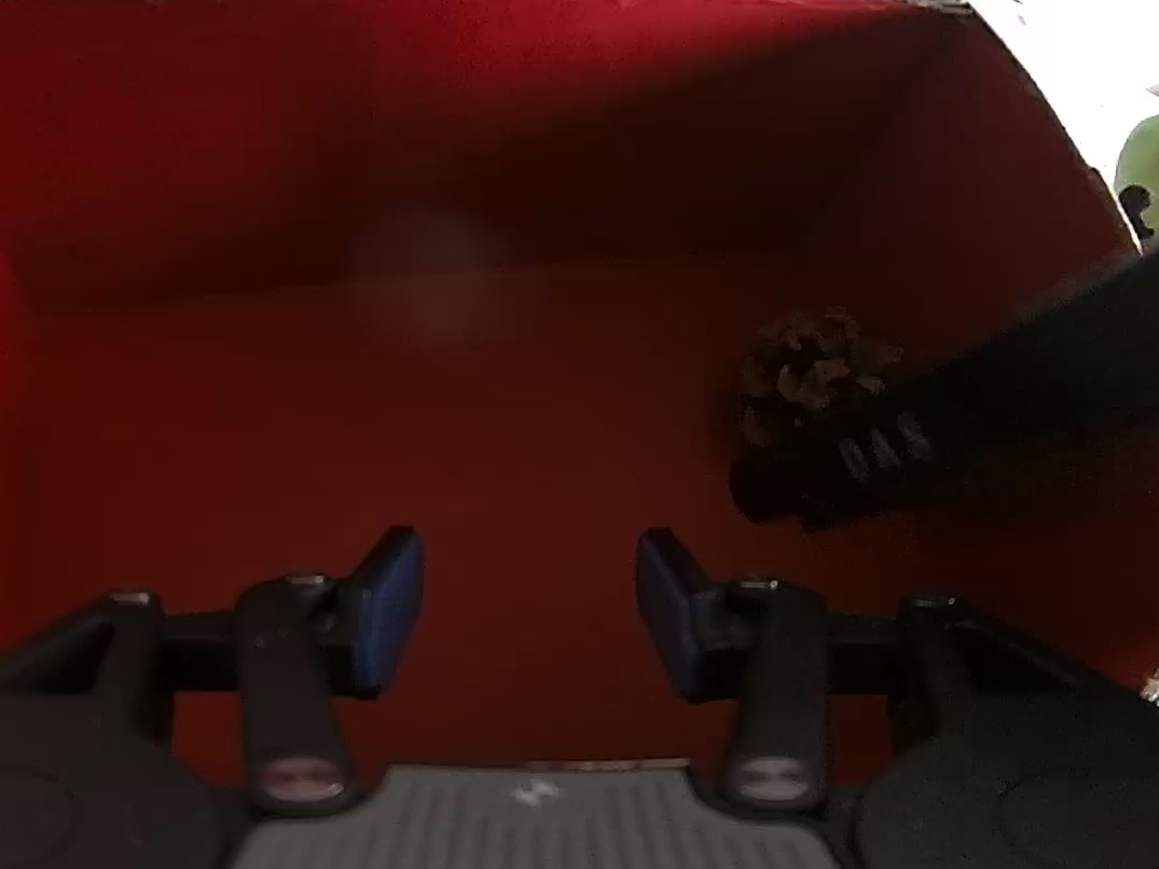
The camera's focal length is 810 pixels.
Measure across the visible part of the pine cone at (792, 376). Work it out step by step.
Real span ~ 5.2 cm
Endpoints: (736, 409), (869, 334)
Span in the image = sqrt((869 - 736)**2 + (409 - 334)**2) = 153 px
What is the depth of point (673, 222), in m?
0.282
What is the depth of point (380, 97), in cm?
19.8
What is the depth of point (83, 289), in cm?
22.9
